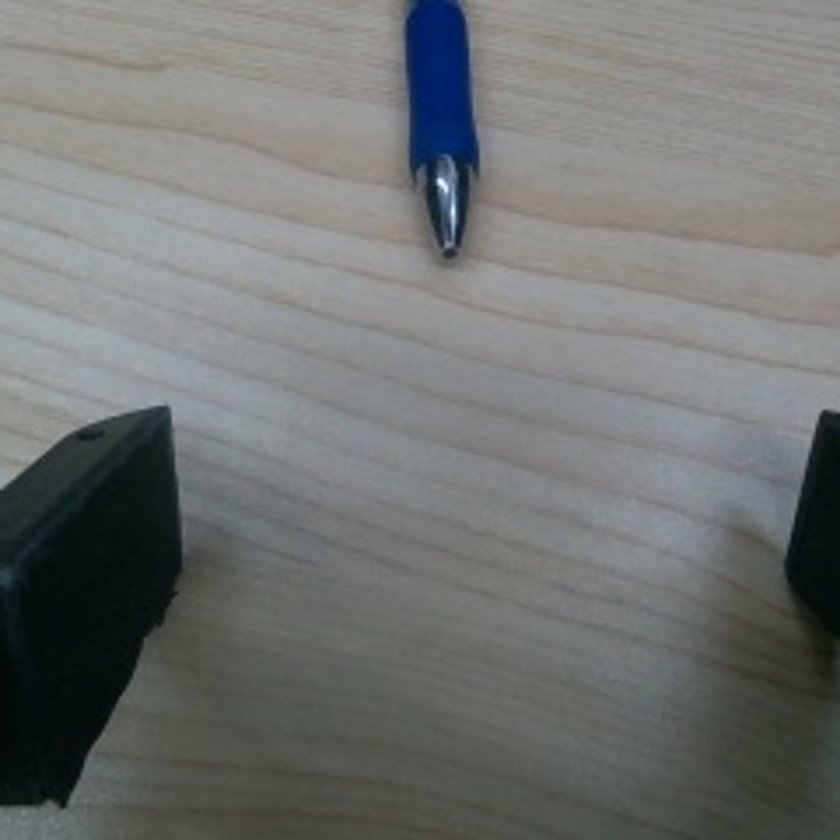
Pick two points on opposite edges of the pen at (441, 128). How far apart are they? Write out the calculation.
Actual span ≈ 1.0 cm
Edges: (409, 130), (472, 127)
Span in the image = √((472 − 409)² + (130 − 127)²) = 63 px
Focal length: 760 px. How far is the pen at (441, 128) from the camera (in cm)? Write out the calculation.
Distance = focal length × actual span / span in the image = 760 × 1.0 / 63 = 12.1 cm
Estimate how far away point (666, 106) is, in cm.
14.1
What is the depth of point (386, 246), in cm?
12.6
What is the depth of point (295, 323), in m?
0.119
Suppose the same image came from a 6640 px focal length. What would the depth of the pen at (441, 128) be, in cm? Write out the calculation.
Distance = focal length × actual span / span in the image = 6640 × 1.0 / 63 = 105.4 cm
